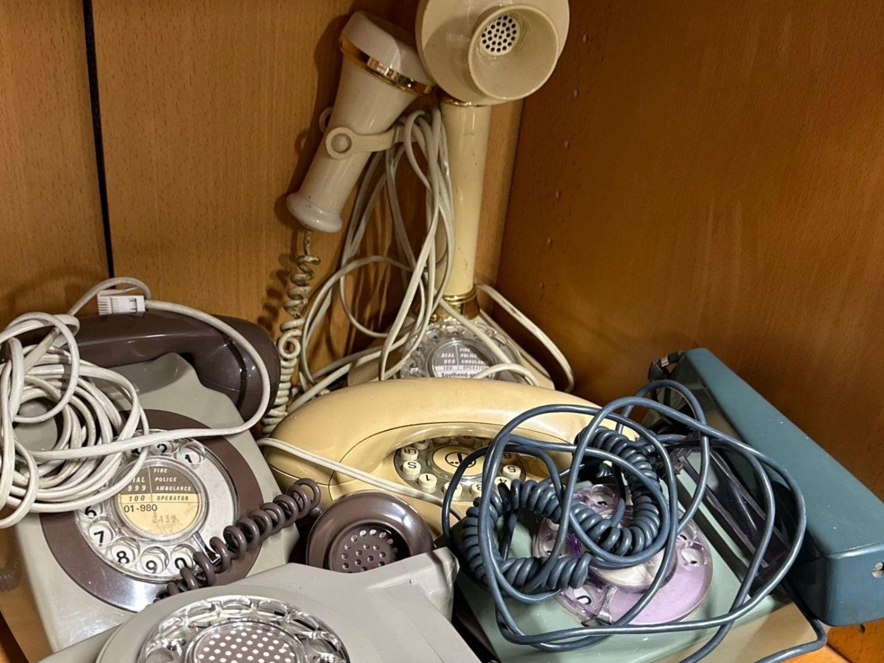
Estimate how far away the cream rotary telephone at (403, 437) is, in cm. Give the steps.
Opposite edges: (267, 441), (573, 441)
Actual span across the line of sight ≈ 22.8 cm
Span in pixels = 573 - 267 = 306 px
Focal length ≈ 980 px
Distance = focal length * actual span / span in pixels = 980 * 22.8 / 306 = 73.0 cm
